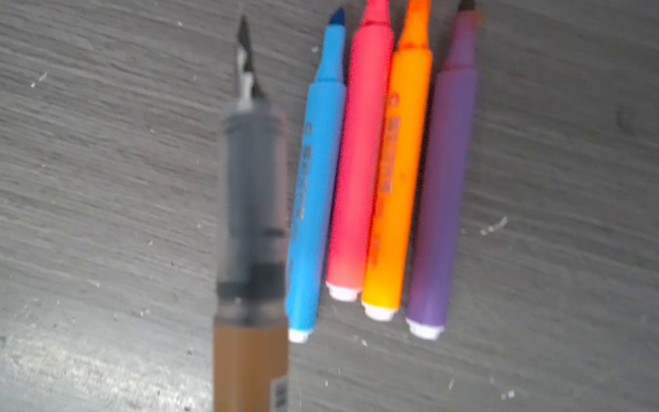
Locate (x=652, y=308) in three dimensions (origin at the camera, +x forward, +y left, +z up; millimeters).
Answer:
(191, -134, -43)

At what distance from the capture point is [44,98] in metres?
0.152

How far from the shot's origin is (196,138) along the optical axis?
162 millimetres

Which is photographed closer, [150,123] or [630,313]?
[150,123]

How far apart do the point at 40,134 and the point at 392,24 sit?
0.509 feet

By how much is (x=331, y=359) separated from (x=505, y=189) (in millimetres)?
100

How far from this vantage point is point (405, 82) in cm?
15.7

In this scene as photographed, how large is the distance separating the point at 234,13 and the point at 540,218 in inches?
5.89

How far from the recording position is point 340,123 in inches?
6.19

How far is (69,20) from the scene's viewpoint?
15.3cm

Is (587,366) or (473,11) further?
(587,366)

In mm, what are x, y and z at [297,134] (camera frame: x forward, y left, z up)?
(166, 15, 27)

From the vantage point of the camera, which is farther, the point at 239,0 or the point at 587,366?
the point at 587,366

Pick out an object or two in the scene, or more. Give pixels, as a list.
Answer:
- brown pen [248,395]

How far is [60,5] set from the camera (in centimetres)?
15.2

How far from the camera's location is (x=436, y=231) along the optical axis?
160 mm

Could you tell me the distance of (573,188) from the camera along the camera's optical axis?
183 mm

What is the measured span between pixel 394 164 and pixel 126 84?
11.5cm
